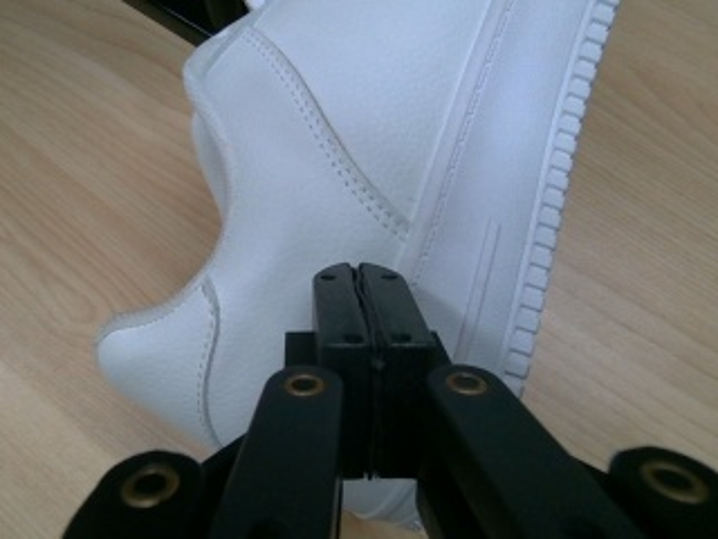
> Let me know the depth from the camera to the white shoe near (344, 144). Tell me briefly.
Maybe 12.3 cm.
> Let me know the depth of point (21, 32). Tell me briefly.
Maybe 23.1 cm.
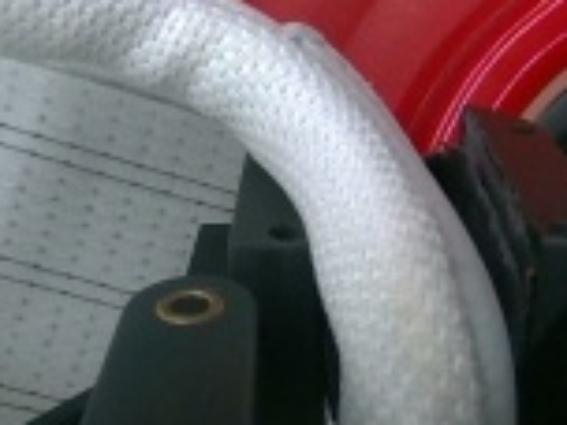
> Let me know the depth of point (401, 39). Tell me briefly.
Maybe 15.3 cm.
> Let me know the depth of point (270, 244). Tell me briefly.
Maybe 8.5 cm.
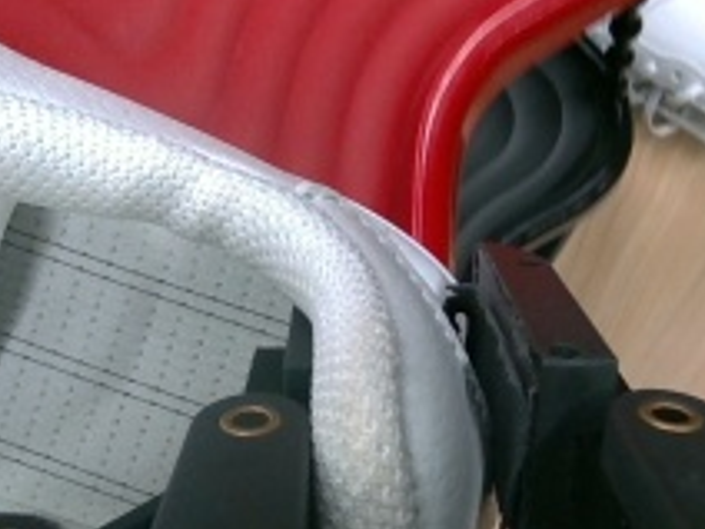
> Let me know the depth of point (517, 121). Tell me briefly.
Maybe 44.3 cm.
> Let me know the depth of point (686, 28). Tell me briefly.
Maybe 44.9 cm.
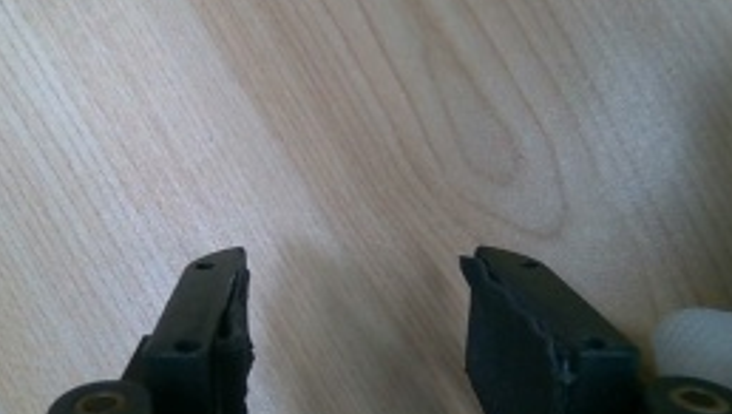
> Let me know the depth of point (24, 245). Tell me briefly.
Maybe 12.3 cm.
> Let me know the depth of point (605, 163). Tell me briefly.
Maybe 12.2 cm.
